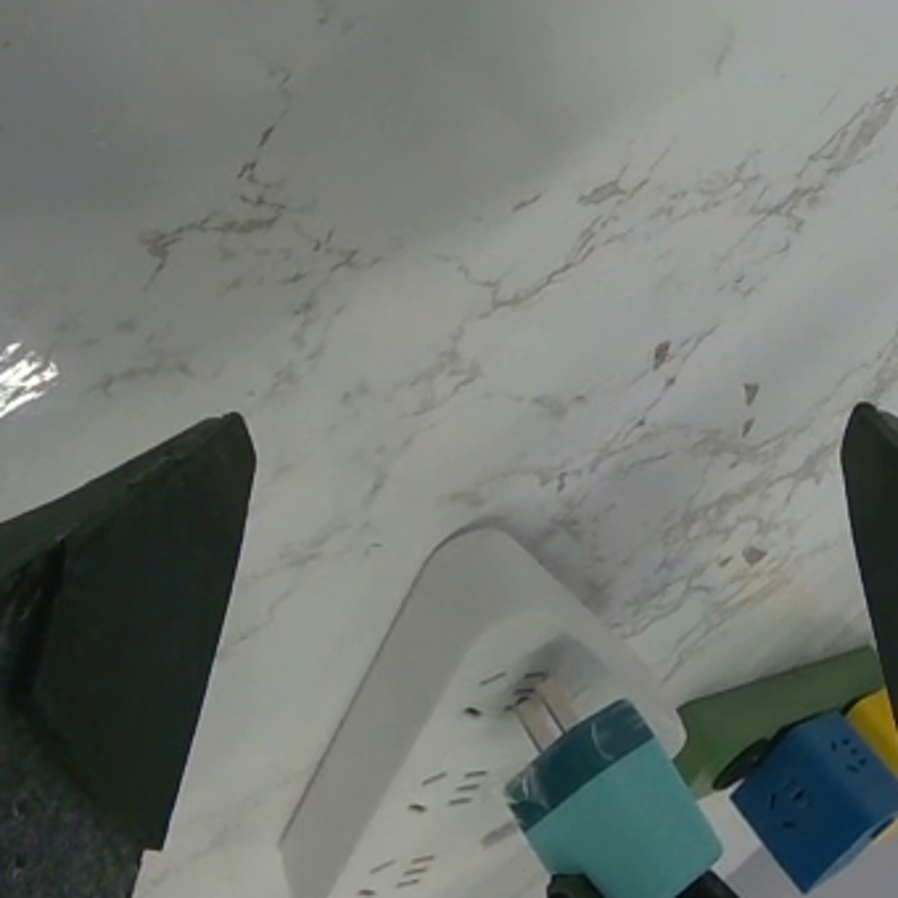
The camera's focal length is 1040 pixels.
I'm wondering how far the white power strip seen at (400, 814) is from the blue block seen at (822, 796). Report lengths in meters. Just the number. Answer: 0.310
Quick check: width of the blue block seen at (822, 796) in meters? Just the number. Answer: 0.074
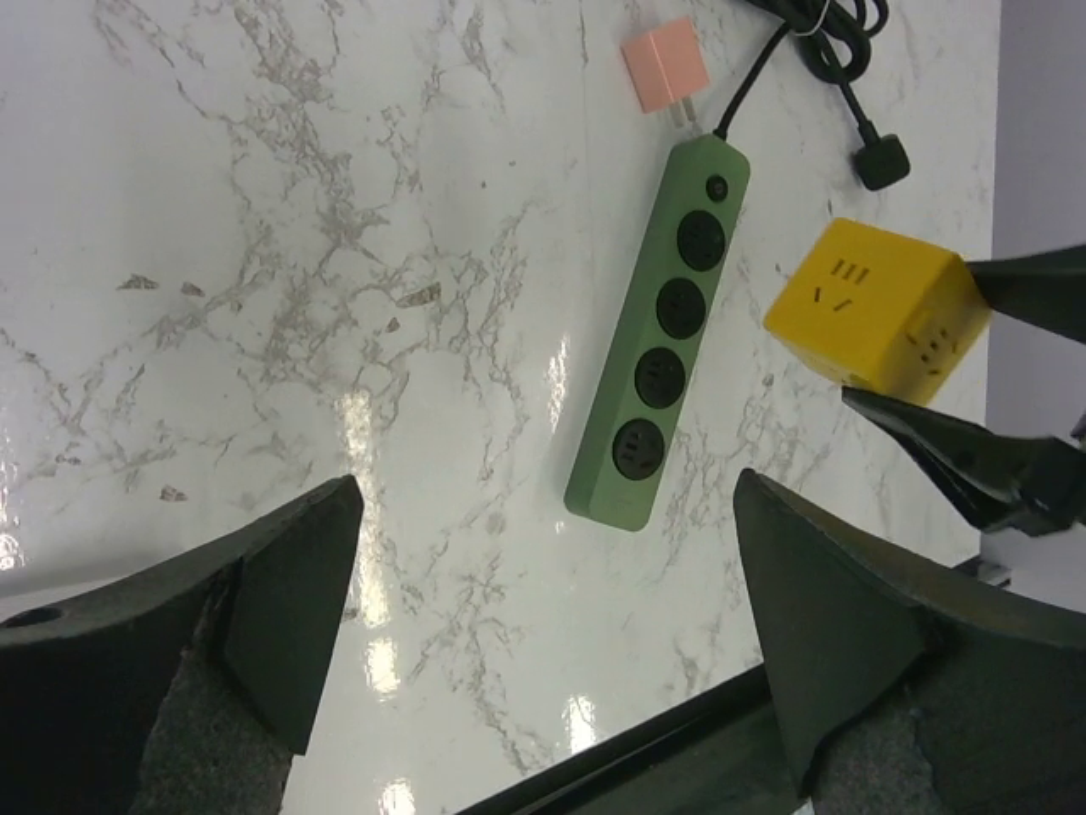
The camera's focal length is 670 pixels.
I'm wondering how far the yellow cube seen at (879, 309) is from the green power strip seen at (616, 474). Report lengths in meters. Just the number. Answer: 0.176
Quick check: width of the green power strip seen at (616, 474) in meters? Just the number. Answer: 0.053
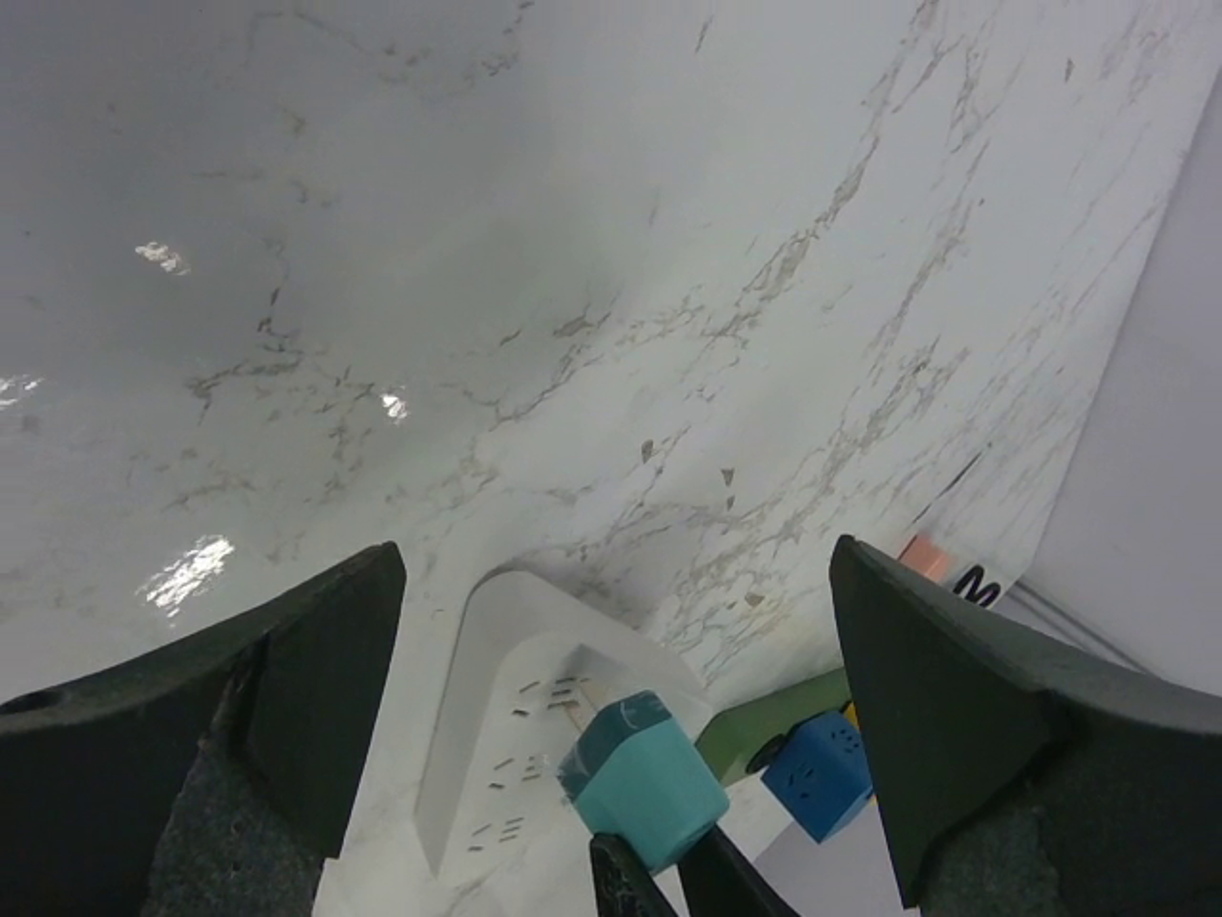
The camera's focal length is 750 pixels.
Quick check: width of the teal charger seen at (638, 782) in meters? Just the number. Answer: 0.042
